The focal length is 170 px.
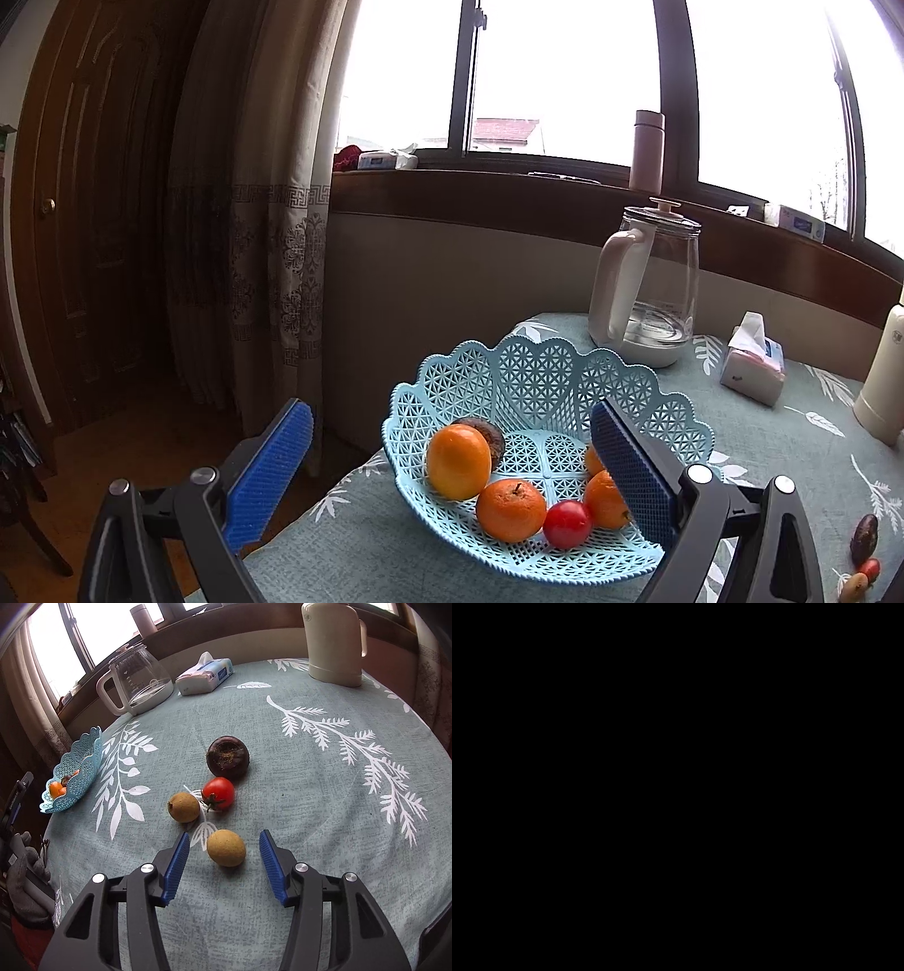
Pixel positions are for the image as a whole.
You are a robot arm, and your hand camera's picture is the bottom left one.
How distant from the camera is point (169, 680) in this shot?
39.9 cm

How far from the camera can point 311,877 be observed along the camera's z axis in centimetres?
6.6

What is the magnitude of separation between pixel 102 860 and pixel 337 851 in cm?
22.7

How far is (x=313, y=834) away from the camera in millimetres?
113

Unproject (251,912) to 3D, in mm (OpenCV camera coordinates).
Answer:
(17, 81, 93)

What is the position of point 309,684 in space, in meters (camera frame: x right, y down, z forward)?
(0.154, -0.191, 0.245)

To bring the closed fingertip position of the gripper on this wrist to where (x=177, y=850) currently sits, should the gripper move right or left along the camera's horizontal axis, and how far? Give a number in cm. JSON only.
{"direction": "left", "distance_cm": 2.9}

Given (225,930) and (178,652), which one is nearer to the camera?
(225,930)

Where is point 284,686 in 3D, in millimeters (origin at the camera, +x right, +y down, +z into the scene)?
(107, -183, 256)

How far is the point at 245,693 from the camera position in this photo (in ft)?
0.889

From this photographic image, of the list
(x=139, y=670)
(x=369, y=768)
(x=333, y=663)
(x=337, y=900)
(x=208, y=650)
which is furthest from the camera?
(x=208, y=650)

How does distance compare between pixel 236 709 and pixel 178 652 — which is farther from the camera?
pixel 178 652

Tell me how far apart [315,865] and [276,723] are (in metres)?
0.169

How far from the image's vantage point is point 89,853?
160mm

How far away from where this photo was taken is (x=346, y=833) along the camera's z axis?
0.104 metres

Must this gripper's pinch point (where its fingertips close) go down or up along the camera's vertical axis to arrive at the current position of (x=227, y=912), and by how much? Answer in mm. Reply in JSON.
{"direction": "down", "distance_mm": 46}

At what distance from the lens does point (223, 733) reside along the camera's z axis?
0.218 meters

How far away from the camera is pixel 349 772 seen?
0.130 meters

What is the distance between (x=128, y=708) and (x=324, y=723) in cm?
46.0

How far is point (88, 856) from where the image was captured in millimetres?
156

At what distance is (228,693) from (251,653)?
0.313 meters

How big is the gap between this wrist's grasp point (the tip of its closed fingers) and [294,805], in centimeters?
6.1

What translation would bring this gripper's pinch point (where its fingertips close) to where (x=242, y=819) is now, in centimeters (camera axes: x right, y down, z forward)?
(1.3, -1.2, 1.0)

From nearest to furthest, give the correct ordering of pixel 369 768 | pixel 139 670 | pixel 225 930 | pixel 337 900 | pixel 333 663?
pixel 337 900 < pixel 225 930 < pixel 369 768 < pixel 333 663 < pixel 139 670

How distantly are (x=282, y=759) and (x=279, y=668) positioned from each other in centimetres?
32.8

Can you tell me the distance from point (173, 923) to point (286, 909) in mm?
81

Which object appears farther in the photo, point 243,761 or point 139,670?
point 139,670
